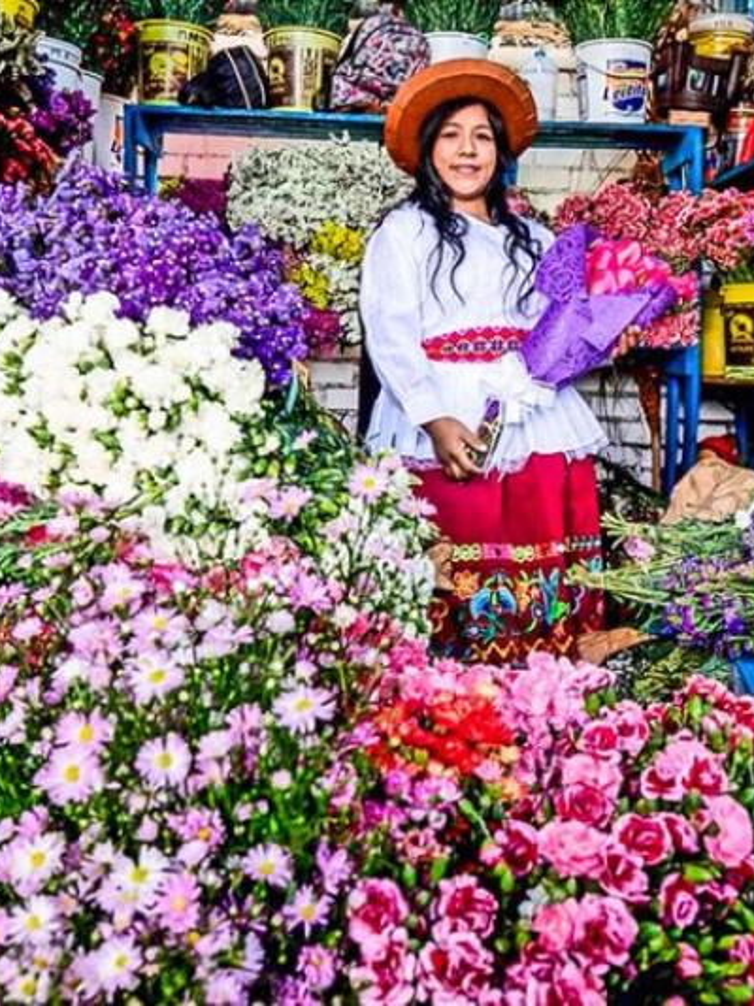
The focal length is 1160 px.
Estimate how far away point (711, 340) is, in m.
4.96
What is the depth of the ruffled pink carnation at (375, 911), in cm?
107.7
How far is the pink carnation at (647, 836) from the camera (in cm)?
111.9
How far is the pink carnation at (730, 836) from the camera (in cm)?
114.2
